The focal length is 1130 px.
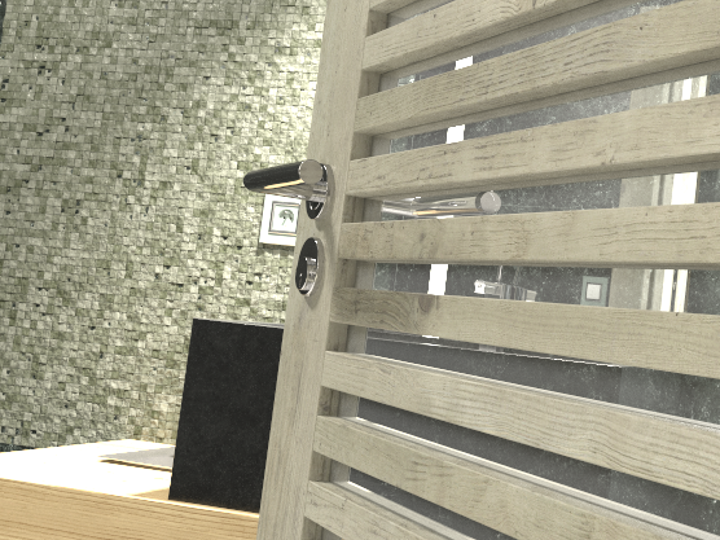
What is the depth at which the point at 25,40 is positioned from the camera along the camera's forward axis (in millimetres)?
3159

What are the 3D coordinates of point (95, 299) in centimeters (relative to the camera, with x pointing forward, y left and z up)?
(300, 63, -7)

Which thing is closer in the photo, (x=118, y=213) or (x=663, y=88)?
(x=663, y=88)

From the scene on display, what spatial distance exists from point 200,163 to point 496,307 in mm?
2122

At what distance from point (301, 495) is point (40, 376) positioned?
77.5 inches

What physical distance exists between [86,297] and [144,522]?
999 mm

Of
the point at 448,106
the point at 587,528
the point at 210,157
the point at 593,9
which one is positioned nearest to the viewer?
the point at 587,528

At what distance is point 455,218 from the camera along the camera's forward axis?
954 millimetres

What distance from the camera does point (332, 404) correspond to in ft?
3.95

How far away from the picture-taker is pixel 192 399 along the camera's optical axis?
214 cm

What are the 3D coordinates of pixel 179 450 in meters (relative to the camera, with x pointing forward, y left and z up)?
(2.15, 0.31, -0.32)

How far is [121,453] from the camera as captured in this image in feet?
8.51

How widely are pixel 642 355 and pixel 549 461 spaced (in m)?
0.16

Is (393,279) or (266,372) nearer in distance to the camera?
(393,279)

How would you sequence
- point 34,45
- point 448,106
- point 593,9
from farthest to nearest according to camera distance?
1. point 34,45
2. point 448,106
3. point 593,9

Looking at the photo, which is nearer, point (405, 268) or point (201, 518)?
point (405, 268)

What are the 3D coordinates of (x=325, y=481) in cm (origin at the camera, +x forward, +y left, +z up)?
(120, 3, -21)

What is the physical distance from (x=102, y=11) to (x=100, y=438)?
107cm

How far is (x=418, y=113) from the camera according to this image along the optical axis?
1052 millimetres

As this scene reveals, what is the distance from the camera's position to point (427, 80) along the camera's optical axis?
104 centimetres

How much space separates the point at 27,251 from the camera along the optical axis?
3100 mm

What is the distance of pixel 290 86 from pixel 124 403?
2.83 feet

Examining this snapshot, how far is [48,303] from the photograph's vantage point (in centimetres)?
306
